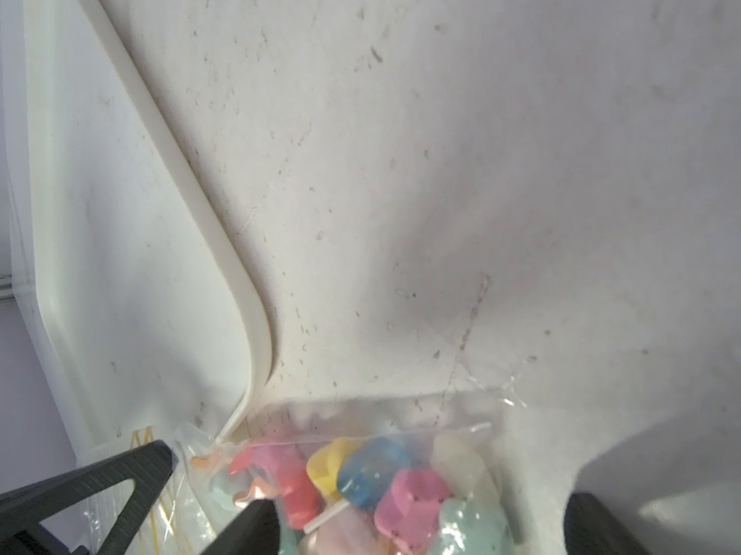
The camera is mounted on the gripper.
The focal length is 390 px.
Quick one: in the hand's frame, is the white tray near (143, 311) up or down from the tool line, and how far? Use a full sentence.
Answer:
The up/down offset of the white tray near (143, 311) from the tool axis, in the gripper's own frame, is 3.5 cm down.
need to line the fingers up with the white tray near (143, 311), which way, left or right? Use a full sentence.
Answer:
Compared with the jaws, the white tray is off to the left.
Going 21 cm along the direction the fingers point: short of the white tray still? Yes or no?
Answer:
No.
